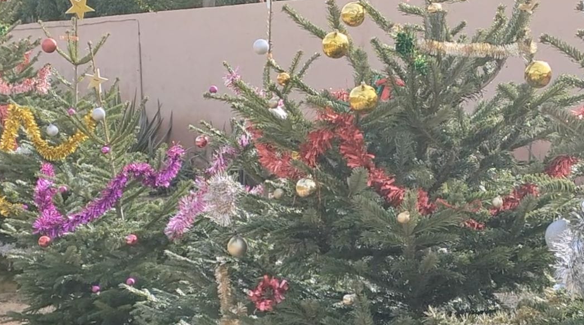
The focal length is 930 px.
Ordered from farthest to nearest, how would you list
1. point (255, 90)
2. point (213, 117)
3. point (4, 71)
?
point (213, 117), point (4, 71), point (255, 90)

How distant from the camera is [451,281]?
9.65ft

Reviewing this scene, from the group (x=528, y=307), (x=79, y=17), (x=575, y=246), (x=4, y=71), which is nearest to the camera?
(x=575, y=246)

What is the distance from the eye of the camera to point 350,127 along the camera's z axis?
2906 mm

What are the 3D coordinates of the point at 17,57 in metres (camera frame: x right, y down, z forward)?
(-1.95, -0.75, 6.82)

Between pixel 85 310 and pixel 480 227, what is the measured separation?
2.37 metres

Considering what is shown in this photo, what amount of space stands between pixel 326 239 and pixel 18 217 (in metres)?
2.69

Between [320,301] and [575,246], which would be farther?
[320,301]

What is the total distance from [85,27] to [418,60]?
13.7 meters

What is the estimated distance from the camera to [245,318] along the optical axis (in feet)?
10.0

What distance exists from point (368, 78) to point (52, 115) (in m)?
3.11

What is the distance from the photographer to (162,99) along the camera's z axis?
540 inches

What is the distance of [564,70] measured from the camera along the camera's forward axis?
698 centimetres

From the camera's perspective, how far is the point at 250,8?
11851mm

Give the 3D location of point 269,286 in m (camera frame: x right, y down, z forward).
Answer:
(-0.07, 0.40, 3.01)

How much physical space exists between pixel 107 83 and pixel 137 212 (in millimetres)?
10561

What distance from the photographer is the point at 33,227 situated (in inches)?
188

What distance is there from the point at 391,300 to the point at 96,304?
1.86 meters

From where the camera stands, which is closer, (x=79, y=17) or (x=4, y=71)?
(x=79, y=17)

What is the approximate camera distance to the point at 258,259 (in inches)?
132

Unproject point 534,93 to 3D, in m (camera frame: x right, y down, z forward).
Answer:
(0.82, -0.23, 3.10)

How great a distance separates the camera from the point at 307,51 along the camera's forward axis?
422 inches

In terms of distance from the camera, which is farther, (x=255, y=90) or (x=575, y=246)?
(x=255, y=90)
